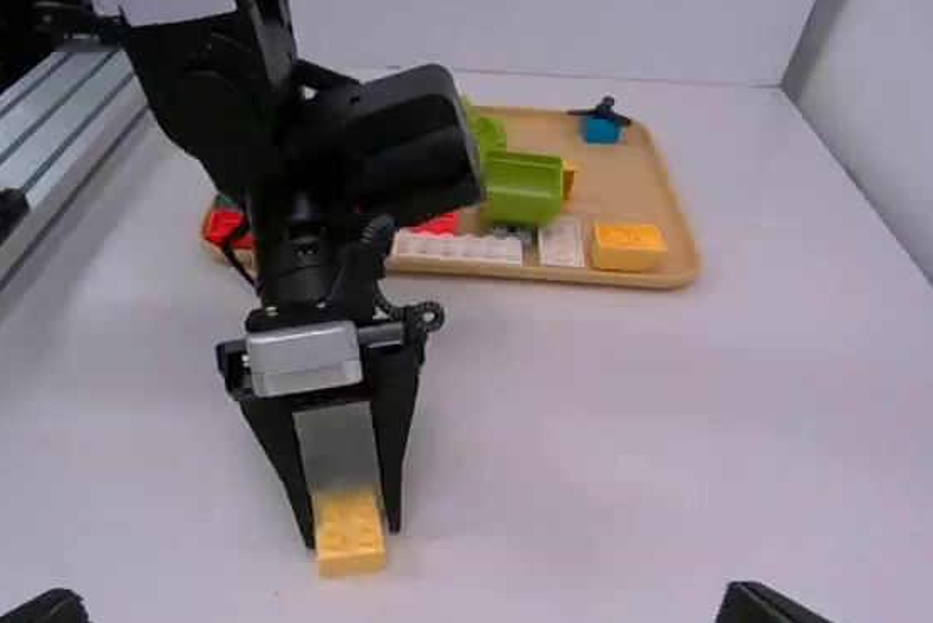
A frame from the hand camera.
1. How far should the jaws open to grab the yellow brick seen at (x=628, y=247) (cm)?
5.3
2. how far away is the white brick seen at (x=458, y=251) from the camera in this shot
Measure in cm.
48.5
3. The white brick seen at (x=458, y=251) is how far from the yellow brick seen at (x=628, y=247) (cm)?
12.2
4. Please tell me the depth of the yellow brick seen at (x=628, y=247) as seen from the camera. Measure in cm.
47.3
